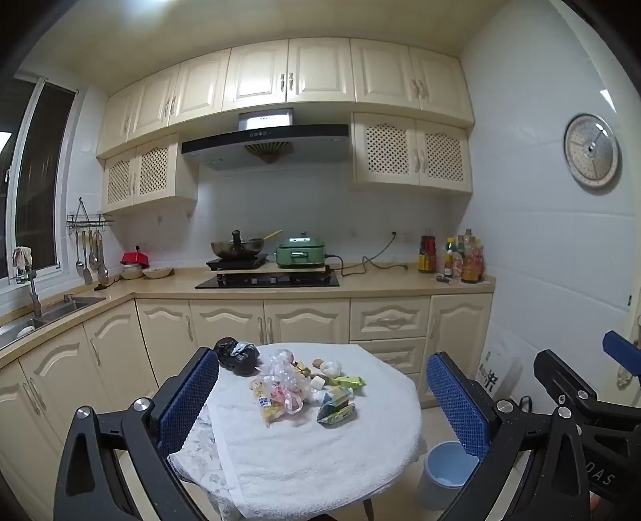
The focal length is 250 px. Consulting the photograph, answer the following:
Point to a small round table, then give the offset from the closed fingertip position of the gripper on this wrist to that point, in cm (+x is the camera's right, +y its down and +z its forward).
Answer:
(305,473), offset (-2.5, 25.8, 16.0)

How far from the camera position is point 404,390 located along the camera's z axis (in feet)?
1.63

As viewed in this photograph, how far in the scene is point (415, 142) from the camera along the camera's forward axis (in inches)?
46.42

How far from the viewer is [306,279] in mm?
1290

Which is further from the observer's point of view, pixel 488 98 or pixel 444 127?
pixel 444 127

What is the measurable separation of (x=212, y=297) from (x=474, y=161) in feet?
5.33

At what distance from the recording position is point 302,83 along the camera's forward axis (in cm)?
100.7

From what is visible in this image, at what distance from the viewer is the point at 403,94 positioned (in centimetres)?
101.7

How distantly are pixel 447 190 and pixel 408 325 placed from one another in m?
0.81

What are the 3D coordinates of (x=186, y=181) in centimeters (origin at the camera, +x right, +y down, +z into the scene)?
(-87.0, -62.8, 134.1)

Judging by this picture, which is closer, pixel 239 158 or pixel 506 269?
pixel 506 269

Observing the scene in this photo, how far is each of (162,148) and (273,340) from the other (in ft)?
4.43

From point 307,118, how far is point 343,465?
1527 millimetres

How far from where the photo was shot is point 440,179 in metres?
1.22

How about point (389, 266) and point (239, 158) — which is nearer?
point (239, 158)

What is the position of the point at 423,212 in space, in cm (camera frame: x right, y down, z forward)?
(69.0, -45.2, 155.3)

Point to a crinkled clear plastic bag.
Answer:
(283, 385)

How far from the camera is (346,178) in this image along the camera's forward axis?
4.978 feet

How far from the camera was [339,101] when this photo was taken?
3.389 ft

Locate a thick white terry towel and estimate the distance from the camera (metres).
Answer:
(321, 441), 0.364 metres
